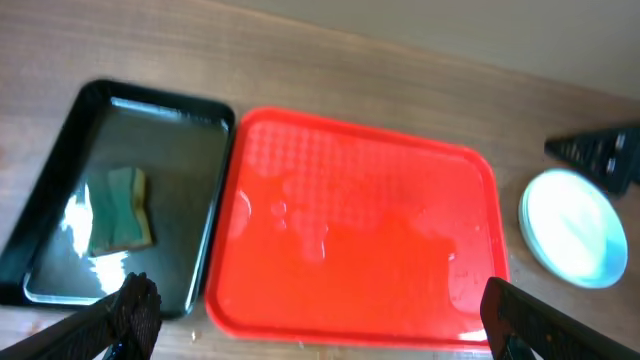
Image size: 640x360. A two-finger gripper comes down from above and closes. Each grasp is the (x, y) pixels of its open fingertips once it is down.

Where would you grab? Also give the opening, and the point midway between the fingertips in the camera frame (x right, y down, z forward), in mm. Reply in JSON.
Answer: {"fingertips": [[86, 219], [150, 202]], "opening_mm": 67, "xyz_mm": [-233, 35, 373]}

